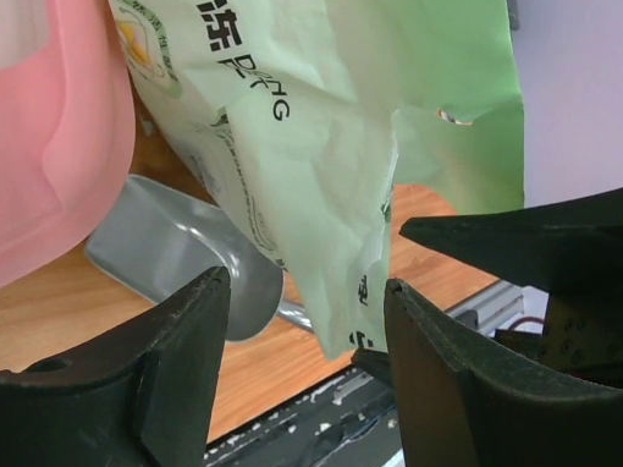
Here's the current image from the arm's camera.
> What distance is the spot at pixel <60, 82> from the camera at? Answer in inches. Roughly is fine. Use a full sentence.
The spot at pixel <60, 82> sits 7in from the camera.
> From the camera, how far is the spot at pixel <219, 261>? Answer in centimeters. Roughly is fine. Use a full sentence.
Along the camera's viewing axis, the spot at pixel <219, 261> is 33cm out.
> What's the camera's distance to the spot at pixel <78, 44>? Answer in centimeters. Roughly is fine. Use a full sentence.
The range from the camera to the spot at pixel <78, 44> is 17cm.
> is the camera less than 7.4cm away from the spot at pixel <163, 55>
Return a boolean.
False
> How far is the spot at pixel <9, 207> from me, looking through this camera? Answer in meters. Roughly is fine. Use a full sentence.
From the lens, the spot at pixel <9, 207> is about 0.17m away.
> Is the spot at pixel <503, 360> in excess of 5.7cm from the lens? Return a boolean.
True
